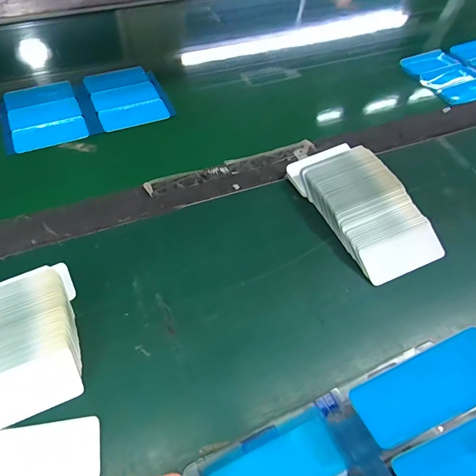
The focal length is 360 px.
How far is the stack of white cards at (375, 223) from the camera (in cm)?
35.2
